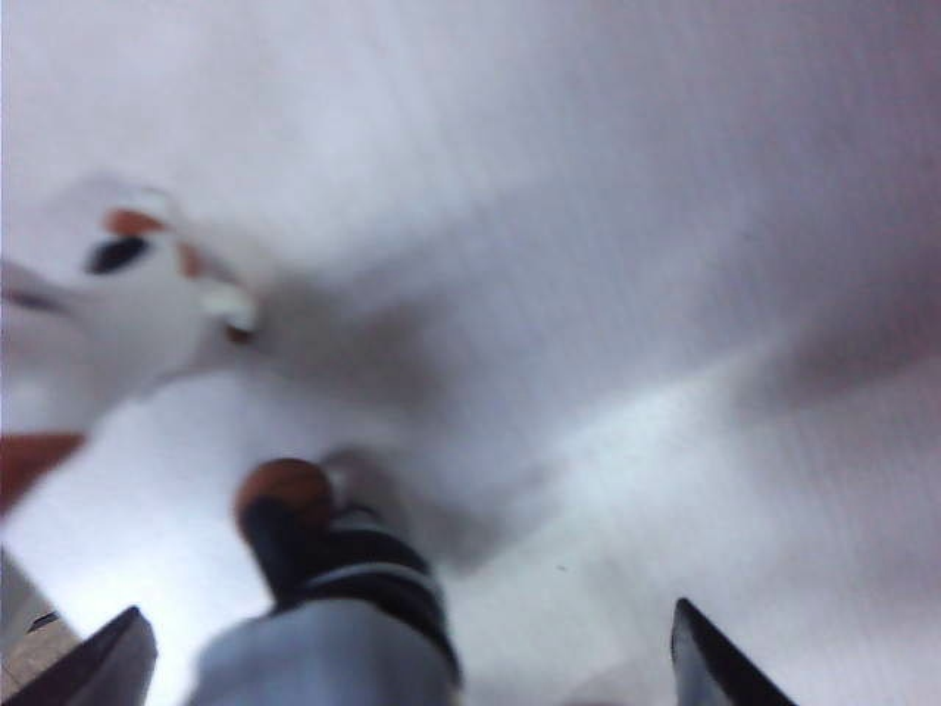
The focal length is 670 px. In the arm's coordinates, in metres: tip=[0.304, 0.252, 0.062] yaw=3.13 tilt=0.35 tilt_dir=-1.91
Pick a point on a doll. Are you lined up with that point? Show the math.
Doll: at (346, 619)
Spot straight below the gripper: (416, 611)
Error right in the picture ≈ -0.008 m
Error up in the picture ≈ 0.011 m
Picture right, in the arm's axes = (cos(yaw), sin(yaw)) = (cos(3.13), sin(3.13)) = (-1.000, 0.012)
Picture up, in the arm's axes = (-sin(yaw), cos(yaw)) = (-0.012, -1.000)
Move = error right × picture right + error up × picture up = -0.008 × (-1.000, 0.012) + 0.011 × (-0.012, -1.000) = (0.008, -0.011) m
Goal = tip + move = (0.304, 0.252) + (0.008, -0.011) = (0.312, 0.241) m
Distance to move = √(0.008² + (-0.011)²) = 0.014 m
Lined up (within 0.02 m)? 0.014 < 0.02, so yes
